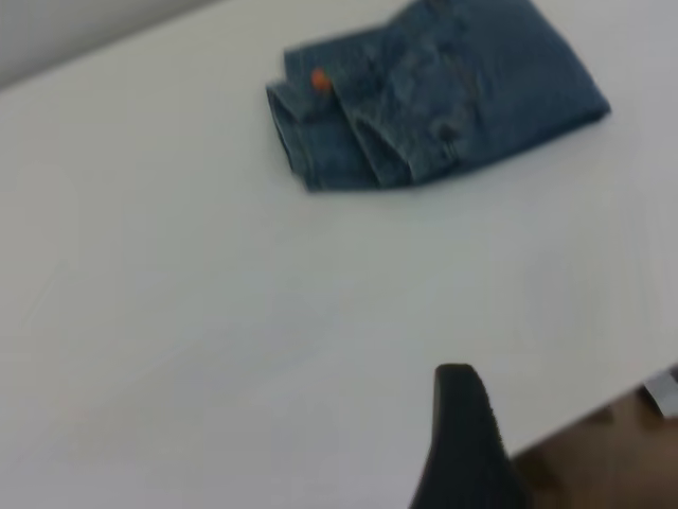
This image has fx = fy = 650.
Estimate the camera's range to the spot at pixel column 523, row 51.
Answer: about 580 mm
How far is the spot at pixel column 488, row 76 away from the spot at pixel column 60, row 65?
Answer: about 454 mm
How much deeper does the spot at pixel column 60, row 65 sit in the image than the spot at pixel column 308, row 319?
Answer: about 196 mm
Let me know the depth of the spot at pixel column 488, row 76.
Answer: about 571 mm
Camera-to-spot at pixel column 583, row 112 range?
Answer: about 549 mm
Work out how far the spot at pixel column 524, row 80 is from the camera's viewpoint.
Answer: about 564 mm
